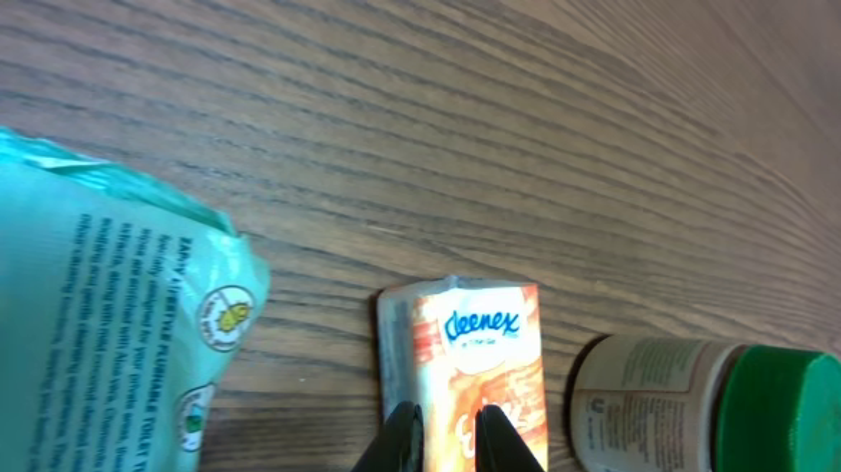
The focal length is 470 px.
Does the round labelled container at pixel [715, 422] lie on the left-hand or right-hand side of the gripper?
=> Right, no doubt.
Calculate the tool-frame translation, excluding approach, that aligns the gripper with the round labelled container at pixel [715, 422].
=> It's 8.5 centimeters to the right and 4.1 centimeters down in the gripper's frame.
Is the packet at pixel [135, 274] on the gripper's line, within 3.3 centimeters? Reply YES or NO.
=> NO
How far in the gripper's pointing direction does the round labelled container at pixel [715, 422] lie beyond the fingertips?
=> Close to 4.3 centimeters.
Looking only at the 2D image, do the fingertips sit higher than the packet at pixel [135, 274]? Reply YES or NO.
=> NO.
